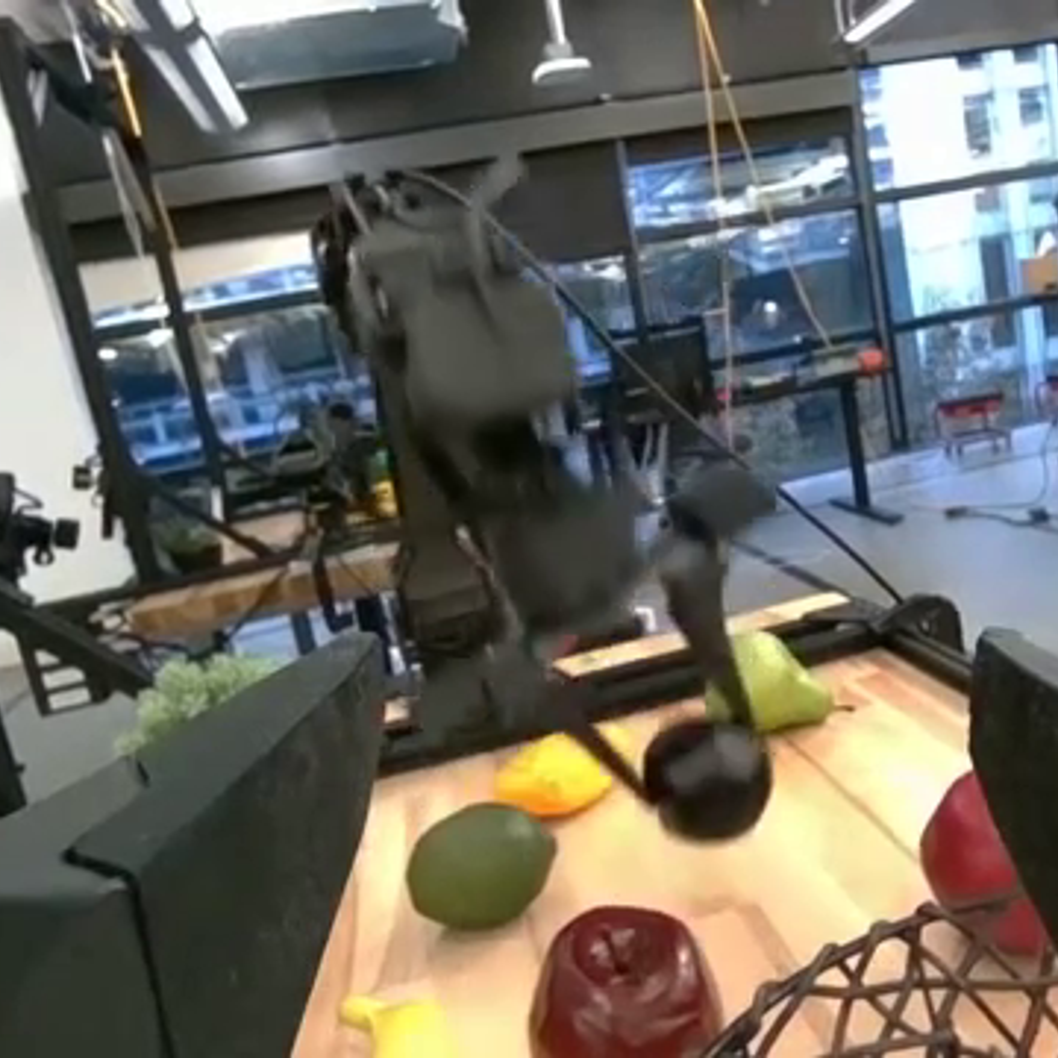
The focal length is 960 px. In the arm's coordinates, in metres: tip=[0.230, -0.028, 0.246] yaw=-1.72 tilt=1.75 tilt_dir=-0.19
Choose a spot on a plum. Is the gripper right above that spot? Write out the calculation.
Plum: at (706, 777)
Where the gripper would land: below the image
Offset right in the image: about 0.009 m
Offset up in the image: about 0.268 m
Image right, in the arm's axes = (cos(yaw), sin(yaw)) = (cos(-1.72), sin(-1.72)) = (-0.149, -0.989)
Image up, in the arm's axes = (-sin(yaw), cos(yaw)) = (0.989, -0.149)
Move = offset right * image right + offset up * image up = 0.009 * (-0.149, -0.989) + 0.268 * (0.989, -0.149) = (0.264, -0.049) m
Target = tip + move = (0.230, -0.028) + (0.264, -0.049) = (0.494, -0.077) m
Distance to move = sqrt(0.264^2 + (-0.049)^2) = 0.269 m
Lined up (within 0.02 m)? 0.269 >= 0.02, so no
